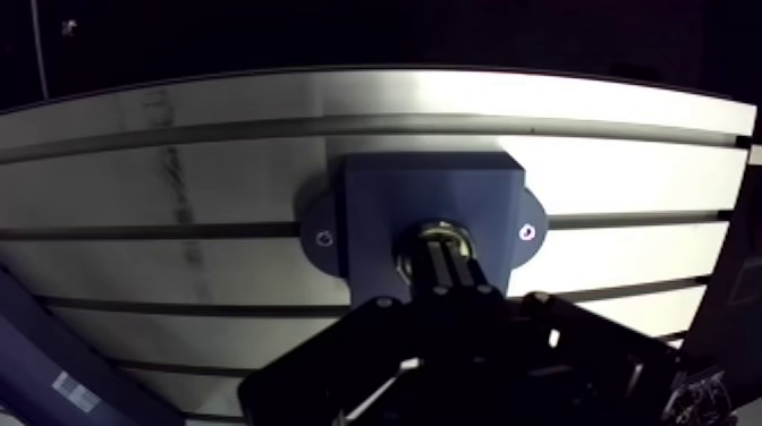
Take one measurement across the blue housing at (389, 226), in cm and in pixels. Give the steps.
Real span ~ 11.6 cm
Edges: (299, 235), (544, 212)
Span in the image = sqrt((544 - 299)**2 + (235 - 212)**2) = 246 px
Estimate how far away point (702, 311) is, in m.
0.263
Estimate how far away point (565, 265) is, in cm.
22.1
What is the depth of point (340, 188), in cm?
18.0
